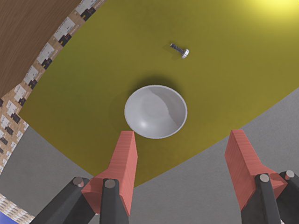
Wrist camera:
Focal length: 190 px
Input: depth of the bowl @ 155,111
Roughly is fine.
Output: 16 in
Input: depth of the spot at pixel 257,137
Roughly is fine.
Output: 17 in
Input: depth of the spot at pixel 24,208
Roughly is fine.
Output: 29 in
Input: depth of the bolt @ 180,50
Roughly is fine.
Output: 13 in
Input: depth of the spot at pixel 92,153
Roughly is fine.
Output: 19 in
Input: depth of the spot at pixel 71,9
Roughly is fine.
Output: 37 in
